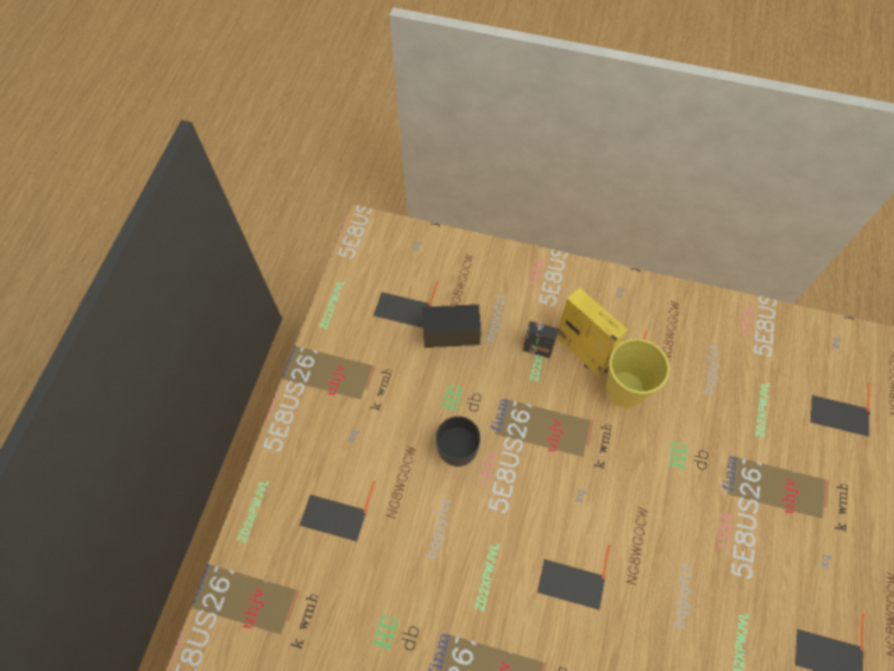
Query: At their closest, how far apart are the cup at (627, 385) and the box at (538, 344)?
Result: About 0.086 m
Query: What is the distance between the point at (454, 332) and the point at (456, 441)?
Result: About 0.167 m
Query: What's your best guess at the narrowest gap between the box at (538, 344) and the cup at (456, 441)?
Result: About 0.157 m
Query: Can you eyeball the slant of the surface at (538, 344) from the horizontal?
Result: About 90°
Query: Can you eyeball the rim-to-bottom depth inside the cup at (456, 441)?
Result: About 0.045 m
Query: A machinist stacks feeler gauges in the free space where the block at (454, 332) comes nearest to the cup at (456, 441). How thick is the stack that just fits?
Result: About 0.134 m
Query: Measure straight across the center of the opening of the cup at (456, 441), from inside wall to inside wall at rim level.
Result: About 0.064 m
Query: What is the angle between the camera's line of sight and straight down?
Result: About 25°
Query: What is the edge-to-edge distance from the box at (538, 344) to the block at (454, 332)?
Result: About 0.068 m
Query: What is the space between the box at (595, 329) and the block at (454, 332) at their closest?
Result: About 0.123 m
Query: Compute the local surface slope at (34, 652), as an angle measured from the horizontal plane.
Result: About 90°
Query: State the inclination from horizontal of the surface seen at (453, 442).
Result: About 0°
